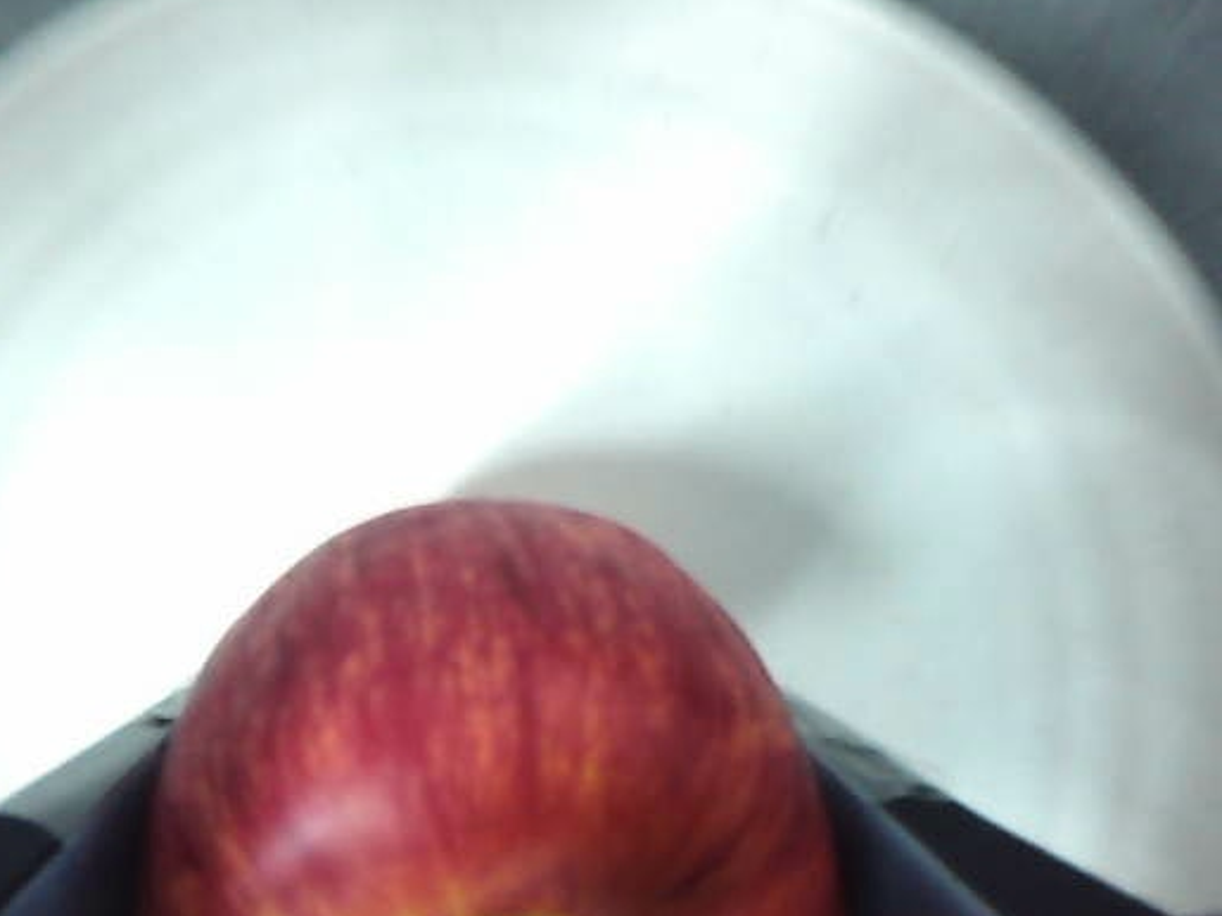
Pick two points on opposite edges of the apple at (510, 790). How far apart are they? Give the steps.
Real size: about 6.1 cm
Endpoints: (155, 790), (817, 790)
Size in the image = 817 - 155 = 662 px
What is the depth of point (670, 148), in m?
0.143
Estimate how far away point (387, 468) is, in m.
0.156
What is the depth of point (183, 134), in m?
0.148
